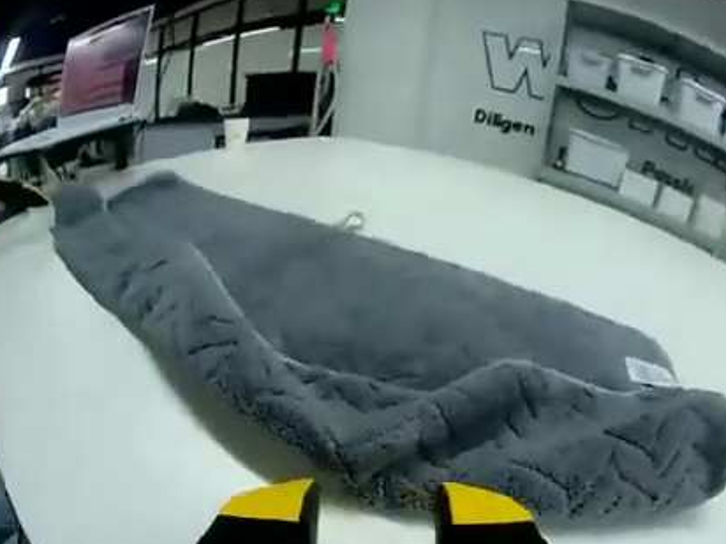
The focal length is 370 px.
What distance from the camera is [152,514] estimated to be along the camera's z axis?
11.2 centimetres

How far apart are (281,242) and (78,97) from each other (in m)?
0.775

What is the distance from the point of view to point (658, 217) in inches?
66.66

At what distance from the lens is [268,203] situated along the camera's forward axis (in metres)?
0.495

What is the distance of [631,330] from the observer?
275 millimetres

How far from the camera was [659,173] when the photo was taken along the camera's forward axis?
6.331ft

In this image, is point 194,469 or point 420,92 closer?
point 194,469

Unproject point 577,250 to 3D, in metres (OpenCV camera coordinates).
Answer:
(0.306, -0.038, 0.472)

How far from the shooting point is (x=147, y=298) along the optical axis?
9.06 inches

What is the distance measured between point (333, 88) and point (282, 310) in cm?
284.7

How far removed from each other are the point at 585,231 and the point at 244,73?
4.560 metres

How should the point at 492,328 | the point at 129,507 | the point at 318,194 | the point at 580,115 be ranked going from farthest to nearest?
1. the point at 580,115
2. the point at 318,194
3. the point at 492,328
4. the point at 129,507

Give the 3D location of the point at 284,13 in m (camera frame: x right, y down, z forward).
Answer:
(-0.870, -2.987, 3.430)

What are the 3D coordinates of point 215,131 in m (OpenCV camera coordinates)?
(-0.938, -0.933, 2.160)

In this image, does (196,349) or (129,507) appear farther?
(196,349)

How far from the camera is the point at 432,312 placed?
264 mm

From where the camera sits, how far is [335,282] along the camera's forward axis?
0.291 meters

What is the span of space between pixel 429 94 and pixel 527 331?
2.758 metres

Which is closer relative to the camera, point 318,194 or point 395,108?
point 318,194

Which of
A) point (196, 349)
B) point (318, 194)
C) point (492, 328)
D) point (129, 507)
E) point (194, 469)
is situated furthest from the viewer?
point (318, 194)

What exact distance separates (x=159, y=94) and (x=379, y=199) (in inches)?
238.27

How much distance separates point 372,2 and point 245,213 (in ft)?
9.435

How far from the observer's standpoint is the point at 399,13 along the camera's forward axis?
237.3 centimetres
